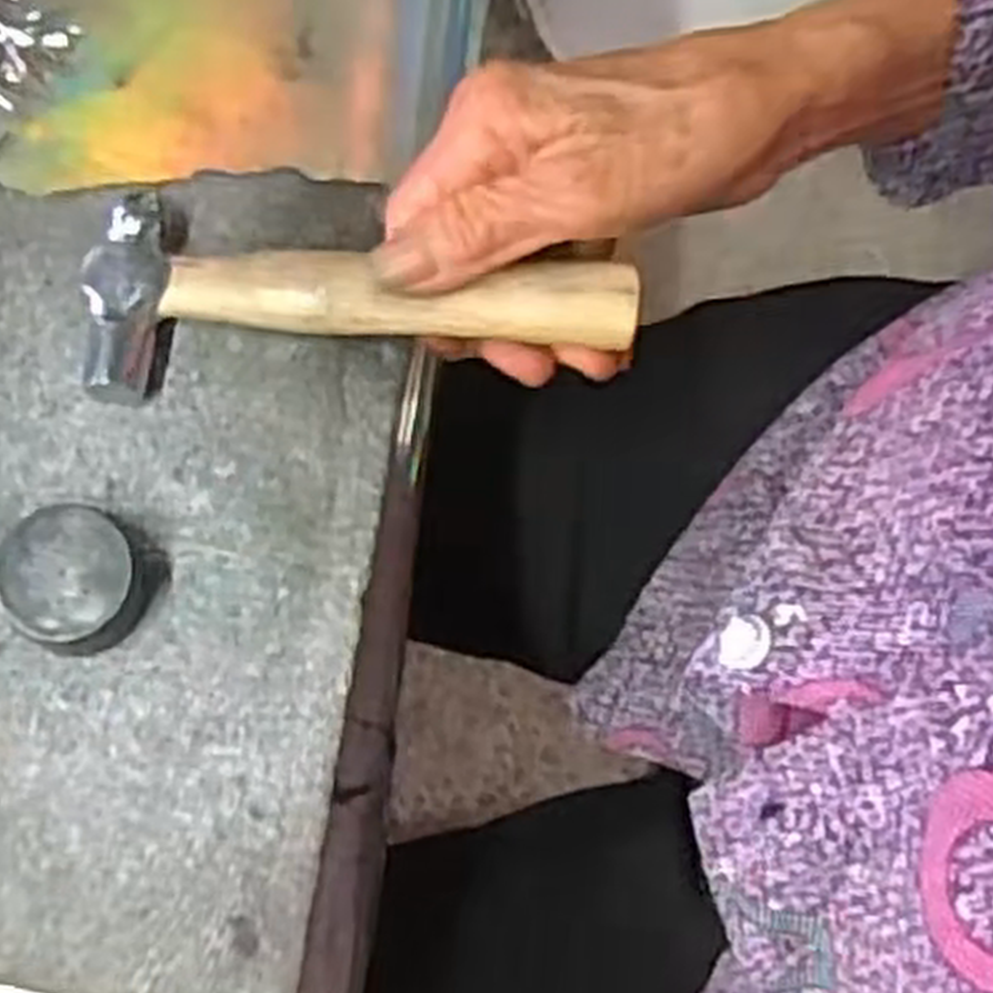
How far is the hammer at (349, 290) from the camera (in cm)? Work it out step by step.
Opposite edges: (83, 300), (638, 279)
Actual span parallel to the image plane ~ 15.5 cm
Span in pixels = sqrt((638 - 83)**2 + (300 - 279)**2) = 555 px
Focal length ~ 1230 px
Depth = focal length * actual span / span in pixels = 1230 * 15.5 / 555 = 34.4 cm
